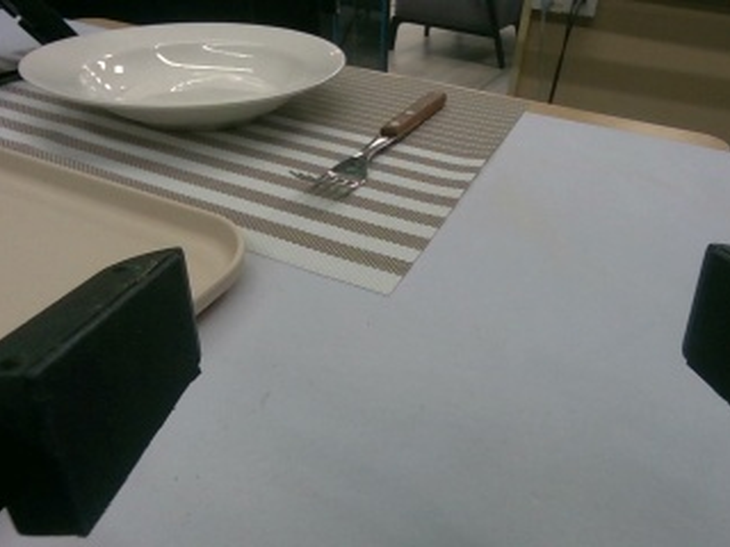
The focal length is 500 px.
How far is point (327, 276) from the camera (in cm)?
21.9
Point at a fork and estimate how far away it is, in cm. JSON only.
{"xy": [343, 176], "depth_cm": 29.5}
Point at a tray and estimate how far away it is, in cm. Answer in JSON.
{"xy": [30, 224], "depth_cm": 23.0}
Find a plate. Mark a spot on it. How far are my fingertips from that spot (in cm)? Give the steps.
Where the fingertips would meet: pixel (444, 302), depth ~ 11.2 cm
Plate: pixel (185, 74), depth ~ 40.3 cm
Forward = object depth - fingertip depth = 40.3 - 11.2 = 29.1 cm
Right of the fingertips ~ -18.8 cm
Down from the fingertips ~ -16.9 cm
Straight-line distance = sqrt(forward**2 + right**2 + down**2) = sqrt(29.1**2 + (-18.8)**2 + (-16.9)**2) = 38.5 cm
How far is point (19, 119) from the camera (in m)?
0.333
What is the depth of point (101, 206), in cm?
24.4
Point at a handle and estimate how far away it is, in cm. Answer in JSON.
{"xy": [420, 110], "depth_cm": 36.8}
